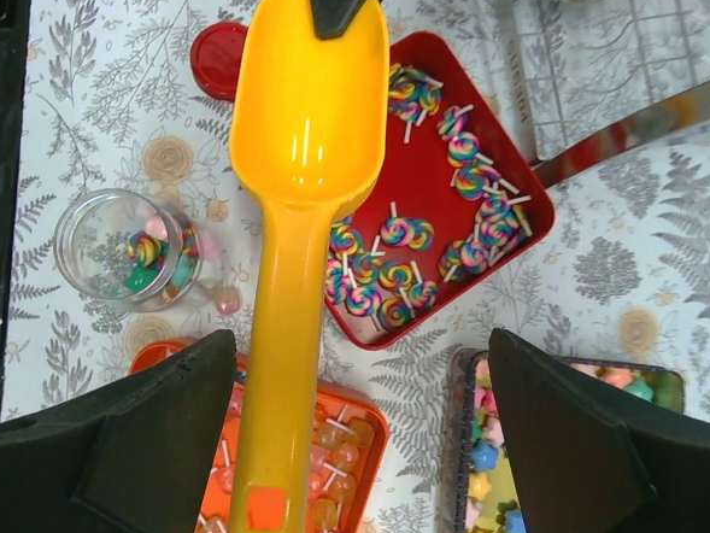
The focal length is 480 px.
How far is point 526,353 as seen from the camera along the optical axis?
117mm

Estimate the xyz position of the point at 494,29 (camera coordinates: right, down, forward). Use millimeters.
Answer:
(125, -211, 423)

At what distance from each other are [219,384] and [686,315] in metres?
0.44

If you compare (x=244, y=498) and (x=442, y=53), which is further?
(x=442, y=53)

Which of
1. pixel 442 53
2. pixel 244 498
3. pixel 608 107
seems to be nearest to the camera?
pixel 244 498

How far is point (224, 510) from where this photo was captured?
0.36 m

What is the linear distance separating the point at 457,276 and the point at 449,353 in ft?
0.21

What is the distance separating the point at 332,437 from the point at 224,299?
0.454ft

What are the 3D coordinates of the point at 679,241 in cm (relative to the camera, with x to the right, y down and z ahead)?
(29.6, -2.3, 42.1)

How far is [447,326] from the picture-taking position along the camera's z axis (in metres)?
0.40

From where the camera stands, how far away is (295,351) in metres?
0.15

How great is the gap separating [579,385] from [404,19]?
0.40 m

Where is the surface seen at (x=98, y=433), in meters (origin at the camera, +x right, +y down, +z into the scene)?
(-0.041, 0.027, 0.075)

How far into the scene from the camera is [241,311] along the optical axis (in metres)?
0.38

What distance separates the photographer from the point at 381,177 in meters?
0.40

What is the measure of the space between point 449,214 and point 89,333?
0.30 meters

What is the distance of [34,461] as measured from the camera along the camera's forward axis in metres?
0.06

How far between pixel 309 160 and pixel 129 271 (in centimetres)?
18.5

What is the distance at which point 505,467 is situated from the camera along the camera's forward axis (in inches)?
14.98

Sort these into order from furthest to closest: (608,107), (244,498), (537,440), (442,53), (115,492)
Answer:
(608,107) > (442,53) > (244,498) > (537,440) > (115,492)

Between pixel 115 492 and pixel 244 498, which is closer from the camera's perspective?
pixel 115 492

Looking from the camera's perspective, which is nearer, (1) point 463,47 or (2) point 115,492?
(2) point 115,492

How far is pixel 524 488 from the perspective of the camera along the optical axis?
0.374 feet
